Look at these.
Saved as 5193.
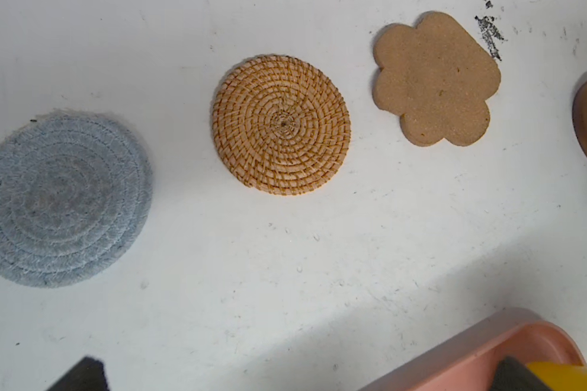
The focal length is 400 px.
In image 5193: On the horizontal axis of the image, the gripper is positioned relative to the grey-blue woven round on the right.
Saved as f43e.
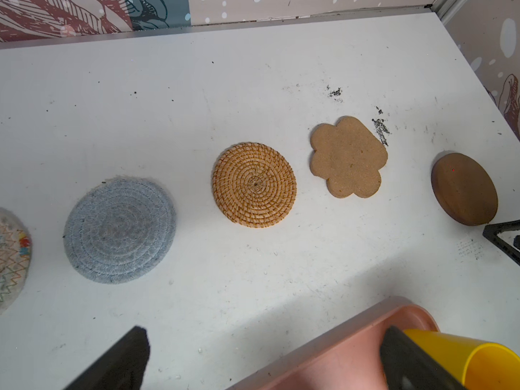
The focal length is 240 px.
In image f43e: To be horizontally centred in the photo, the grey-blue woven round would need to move right.
